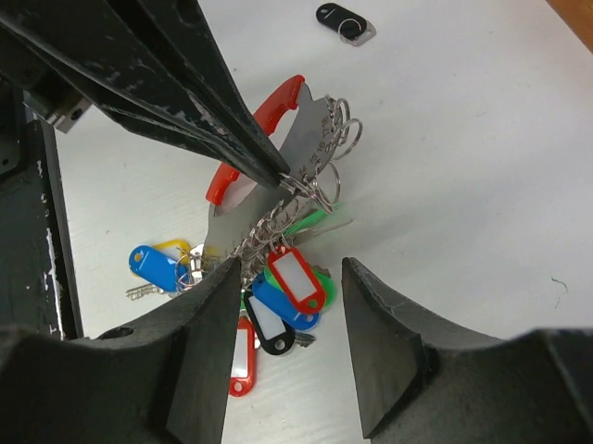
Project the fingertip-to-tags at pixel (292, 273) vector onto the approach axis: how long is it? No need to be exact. The tags at pixel (292, 273): 0.04 metres.
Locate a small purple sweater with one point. I can't tell, because I don't see any small purple sweater.
